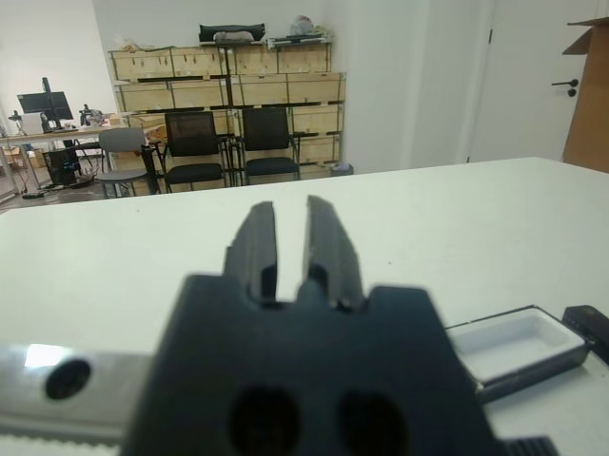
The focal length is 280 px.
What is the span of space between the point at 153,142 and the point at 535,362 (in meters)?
2.586

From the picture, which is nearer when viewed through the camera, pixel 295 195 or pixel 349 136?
pixel 295 195

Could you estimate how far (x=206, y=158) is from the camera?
8.252 ft

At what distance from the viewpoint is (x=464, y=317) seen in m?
0.252

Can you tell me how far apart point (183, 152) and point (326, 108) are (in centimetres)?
135.7

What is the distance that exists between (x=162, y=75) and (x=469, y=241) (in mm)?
2852

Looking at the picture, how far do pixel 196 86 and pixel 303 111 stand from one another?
0.974m

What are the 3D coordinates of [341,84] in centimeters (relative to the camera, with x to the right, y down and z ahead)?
(49.1, -133.8, 258.0)

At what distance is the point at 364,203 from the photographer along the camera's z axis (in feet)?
1.729

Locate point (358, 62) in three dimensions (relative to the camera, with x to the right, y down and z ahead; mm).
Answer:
(594, -1409, 2361)

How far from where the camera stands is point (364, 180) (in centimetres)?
66.5

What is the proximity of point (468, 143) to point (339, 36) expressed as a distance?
1464 mm

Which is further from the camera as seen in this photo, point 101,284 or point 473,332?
point 101,284

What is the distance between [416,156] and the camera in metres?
2.494

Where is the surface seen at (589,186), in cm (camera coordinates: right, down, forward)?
(61.6, -8.7, 55.4)

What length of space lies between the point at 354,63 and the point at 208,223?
2457 mm

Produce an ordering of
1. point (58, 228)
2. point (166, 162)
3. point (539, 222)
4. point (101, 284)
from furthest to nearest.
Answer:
point (166, 162) → point (58, 228) → point (539, 222) → point (101, 284)

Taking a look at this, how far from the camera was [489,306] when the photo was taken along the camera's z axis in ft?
0.867

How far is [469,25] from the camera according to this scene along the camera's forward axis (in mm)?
2077

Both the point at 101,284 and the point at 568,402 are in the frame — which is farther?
the point at 101,284

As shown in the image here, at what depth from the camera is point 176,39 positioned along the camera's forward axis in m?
2.615

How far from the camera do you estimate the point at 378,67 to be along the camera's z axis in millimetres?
2343

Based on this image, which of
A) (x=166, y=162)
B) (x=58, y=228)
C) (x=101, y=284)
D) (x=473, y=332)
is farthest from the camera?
(x=166, y=162)
